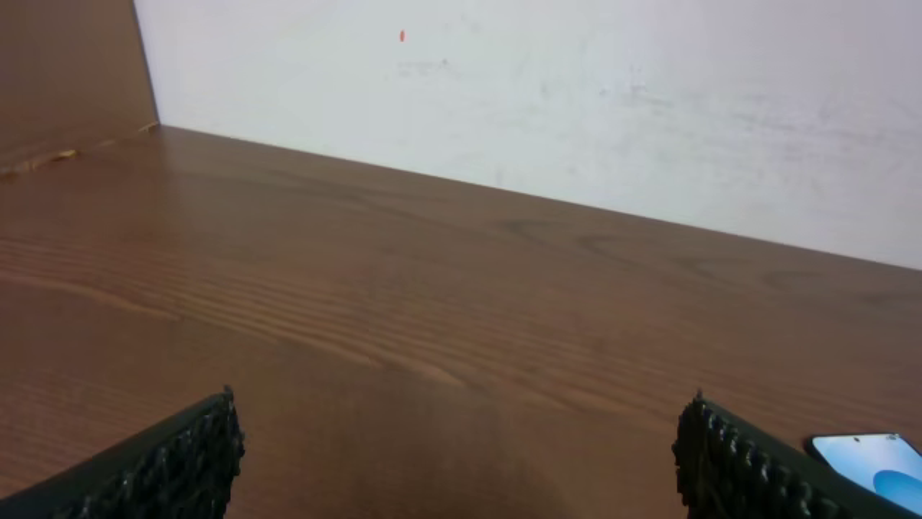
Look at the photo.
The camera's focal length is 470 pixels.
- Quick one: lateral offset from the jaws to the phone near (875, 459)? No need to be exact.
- 27 centimeters to the right
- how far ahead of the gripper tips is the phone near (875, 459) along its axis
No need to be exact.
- 14 centimeters
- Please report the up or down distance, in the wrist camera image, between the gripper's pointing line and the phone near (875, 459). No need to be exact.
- 18 centimeters down
